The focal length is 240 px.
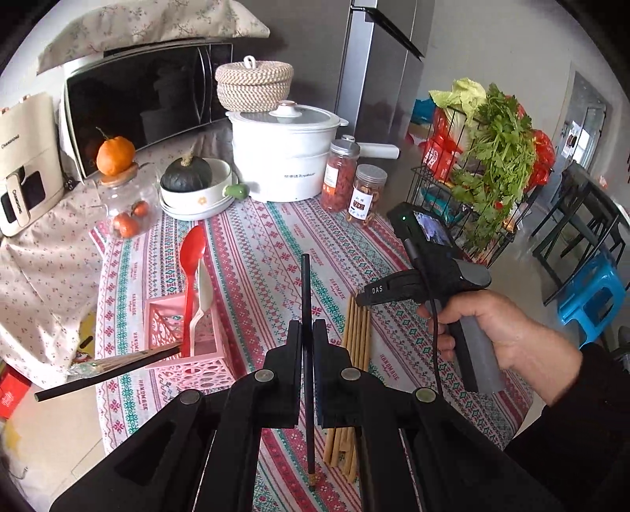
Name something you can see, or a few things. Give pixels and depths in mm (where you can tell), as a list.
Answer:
- thin black chopstick (306,299)
- red plastic spoon (192,259): 213 mm
- pink perforated plastic basket (205,342): 282 mm

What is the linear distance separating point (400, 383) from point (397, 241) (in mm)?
296

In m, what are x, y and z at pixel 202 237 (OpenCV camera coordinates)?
(-0.101, -0.027, 0.216)

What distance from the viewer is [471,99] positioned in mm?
302

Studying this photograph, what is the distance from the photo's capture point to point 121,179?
1.083 ft

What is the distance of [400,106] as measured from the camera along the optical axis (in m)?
0.913

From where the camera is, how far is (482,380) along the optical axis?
0.549 ft

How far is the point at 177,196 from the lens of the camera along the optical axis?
1.278 feet

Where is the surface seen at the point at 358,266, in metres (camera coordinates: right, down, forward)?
(0.089, 0.001, 0.418)

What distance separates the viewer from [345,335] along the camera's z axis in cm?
31.8

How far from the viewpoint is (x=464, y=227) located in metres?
0.498

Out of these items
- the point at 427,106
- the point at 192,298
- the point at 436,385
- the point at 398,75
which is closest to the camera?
the point at 192,298

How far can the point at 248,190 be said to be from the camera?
44.2 cm

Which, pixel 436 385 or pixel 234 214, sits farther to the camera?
pixel 234 214

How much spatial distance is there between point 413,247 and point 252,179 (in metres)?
0.363

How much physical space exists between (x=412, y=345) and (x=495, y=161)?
295 millimetres

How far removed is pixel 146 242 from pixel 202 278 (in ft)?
0.998

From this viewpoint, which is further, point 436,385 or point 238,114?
point 238,114
